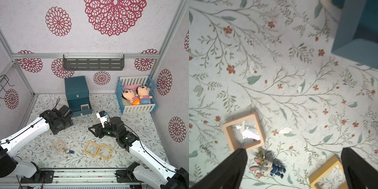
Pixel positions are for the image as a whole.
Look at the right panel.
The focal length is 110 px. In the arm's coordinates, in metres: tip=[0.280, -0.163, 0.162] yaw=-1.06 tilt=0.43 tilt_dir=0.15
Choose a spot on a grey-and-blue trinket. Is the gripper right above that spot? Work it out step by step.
Grey-and-blue trinket: at (267, 165)
Spot straight below the gripper: (286, 111)
Gap right in the picture ≈ -0.042 m
Gap up in the picture ≈ -0.101 m
Picture right, in the arm's axes = (cos(yaw), sin(yaw)) = (cos(-1.06), sin(-1.06)) = (0.489, -0.872)
Picture up, in the arm's axes = (-sin(yaw), cos(yaw)) = (0.872, 0.489)
Move = gap right * picture right + gap up * picture up = -0.042 * (0.489, -0.872) + (-0.101) * (0.872, 0.489) = (-0.109, -0.013) m
Goal = tip + move = (0.280, -0.163) + (-0.109, -0.013) = (0.171, -0.176) m
Distance to move = sqrt((-0.109)^2 + (-0.013)^2) = 0.110 m
Lined up (within 0.02 m)? 0.110 >= 0.02, so no
